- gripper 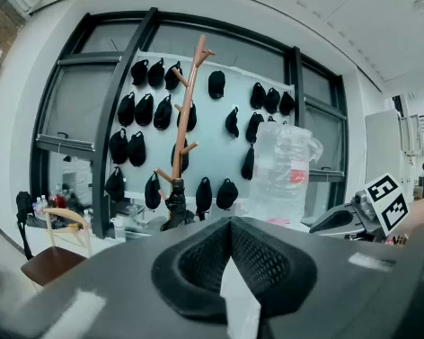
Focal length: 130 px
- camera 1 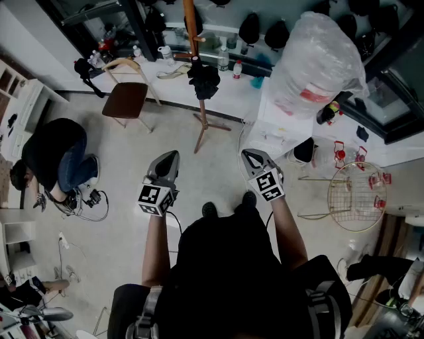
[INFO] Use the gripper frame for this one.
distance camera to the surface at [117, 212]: 1180 mm
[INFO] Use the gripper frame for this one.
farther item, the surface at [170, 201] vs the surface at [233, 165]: the surface at [233, 165]
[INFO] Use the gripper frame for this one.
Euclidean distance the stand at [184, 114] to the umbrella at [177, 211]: 363 mm
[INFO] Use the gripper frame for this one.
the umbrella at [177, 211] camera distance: 472 mm
